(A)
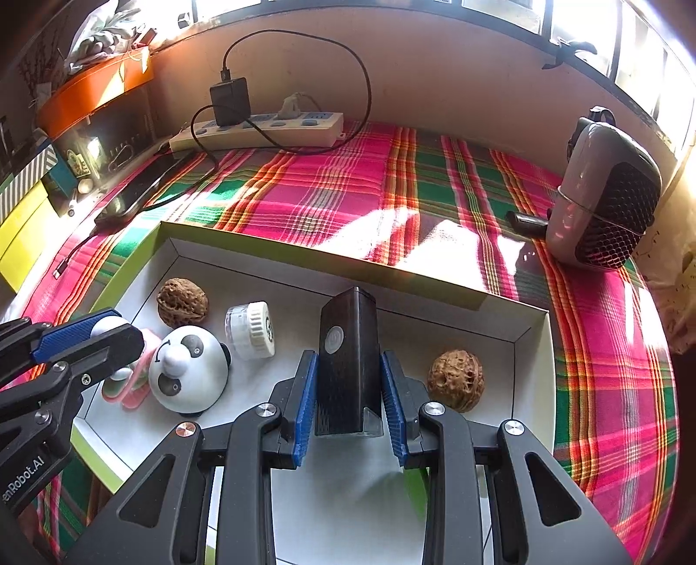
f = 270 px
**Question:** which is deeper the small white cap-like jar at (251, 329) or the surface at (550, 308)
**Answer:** The surface at (550, 308)

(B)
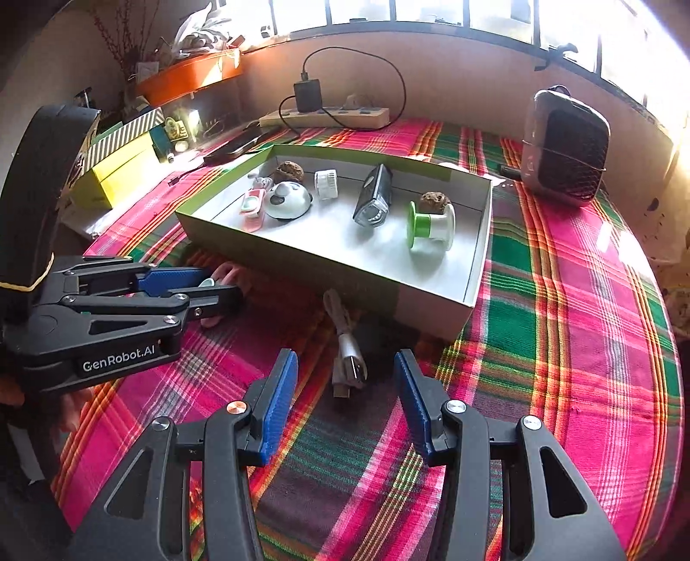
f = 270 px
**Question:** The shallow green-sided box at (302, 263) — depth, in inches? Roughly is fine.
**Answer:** 6 inches

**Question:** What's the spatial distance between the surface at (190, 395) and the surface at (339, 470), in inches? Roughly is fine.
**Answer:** 4 inches

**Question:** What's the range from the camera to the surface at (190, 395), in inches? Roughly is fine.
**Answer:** 5 inches

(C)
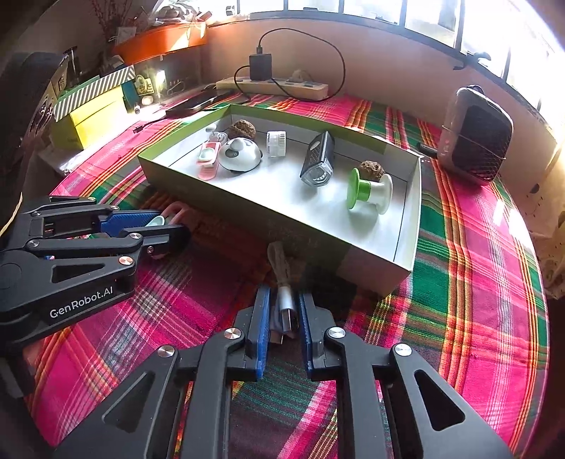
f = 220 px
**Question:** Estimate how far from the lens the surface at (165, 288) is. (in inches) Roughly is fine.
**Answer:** 5 inches

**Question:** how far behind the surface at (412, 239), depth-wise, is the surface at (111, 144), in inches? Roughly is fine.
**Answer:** 6 inches

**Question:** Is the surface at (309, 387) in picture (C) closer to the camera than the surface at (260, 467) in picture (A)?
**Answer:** No

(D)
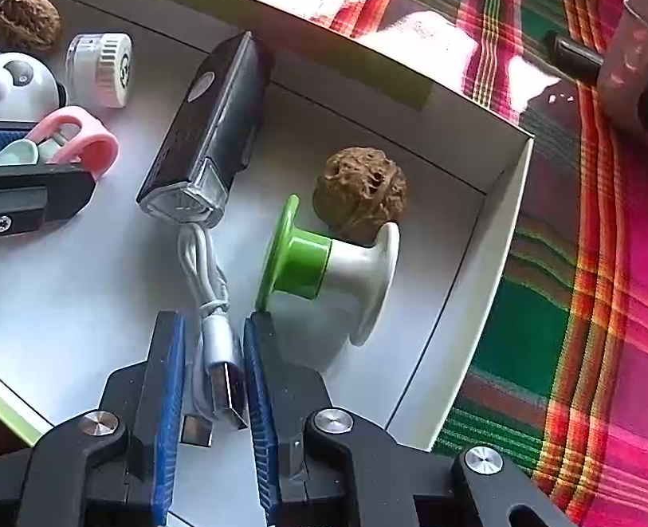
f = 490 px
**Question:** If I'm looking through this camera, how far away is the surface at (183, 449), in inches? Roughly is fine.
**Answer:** 5 inches

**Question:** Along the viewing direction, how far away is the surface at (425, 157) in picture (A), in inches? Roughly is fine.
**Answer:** 11 inches

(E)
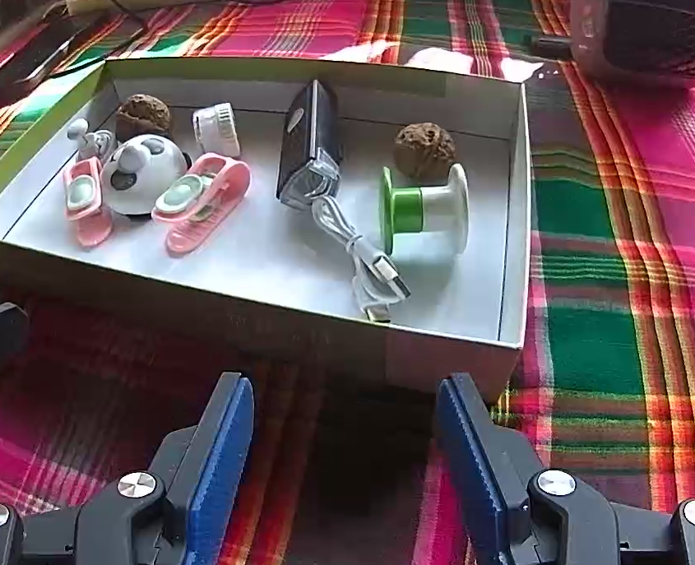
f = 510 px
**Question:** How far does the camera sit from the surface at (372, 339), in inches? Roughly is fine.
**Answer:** 6 inches

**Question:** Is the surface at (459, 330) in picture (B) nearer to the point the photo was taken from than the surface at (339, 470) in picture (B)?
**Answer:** No

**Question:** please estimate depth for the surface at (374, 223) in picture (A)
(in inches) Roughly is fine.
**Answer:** 8 inches

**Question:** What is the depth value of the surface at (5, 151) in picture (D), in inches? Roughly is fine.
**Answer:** 5 inches

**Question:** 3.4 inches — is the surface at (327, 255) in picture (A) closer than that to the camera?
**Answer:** No

